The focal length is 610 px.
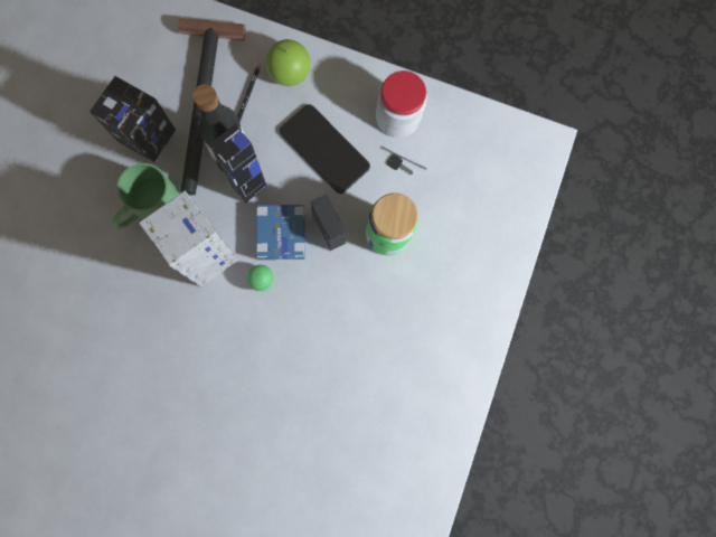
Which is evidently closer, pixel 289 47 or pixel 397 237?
pixel 397 237

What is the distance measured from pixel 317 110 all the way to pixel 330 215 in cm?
21.7

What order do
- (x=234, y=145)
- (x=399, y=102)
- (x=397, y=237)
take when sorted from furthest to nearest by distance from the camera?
1. (x=399, y=102)
2. (x=397, y=237)
3. (x=234, y=145)

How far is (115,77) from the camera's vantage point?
914 millimetres

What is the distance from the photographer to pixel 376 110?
1.02 metres

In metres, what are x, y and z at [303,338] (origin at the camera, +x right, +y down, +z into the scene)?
(-0.086, 0.111, 0.975)

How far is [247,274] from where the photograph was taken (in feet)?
3.14

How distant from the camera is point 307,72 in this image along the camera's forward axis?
3.318 feet

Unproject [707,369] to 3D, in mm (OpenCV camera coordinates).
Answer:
(936, 271, 1638)

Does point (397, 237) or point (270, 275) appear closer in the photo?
point (397, 237)

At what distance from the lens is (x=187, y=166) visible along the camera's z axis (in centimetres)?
99.2

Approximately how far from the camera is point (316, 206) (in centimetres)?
93.0

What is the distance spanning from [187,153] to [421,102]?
38.6 centimetres

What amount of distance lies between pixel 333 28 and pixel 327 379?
1.19 m

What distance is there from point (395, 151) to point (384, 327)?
0.30 metres

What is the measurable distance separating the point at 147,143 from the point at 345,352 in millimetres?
453

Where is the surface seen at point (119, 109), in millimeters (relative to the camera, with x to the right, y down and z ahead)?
(-353, -236, 905)

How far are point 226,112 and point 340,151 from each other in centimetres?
22.9

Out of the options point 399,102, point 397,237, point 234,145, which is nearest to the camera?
point 234,145

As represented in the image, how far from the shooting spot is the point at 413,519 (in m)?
0.93

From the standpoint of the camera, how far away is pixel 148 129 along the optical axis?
0.94 meters

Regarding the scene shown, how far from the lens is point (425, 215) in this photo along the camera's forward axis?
1018 millimetres
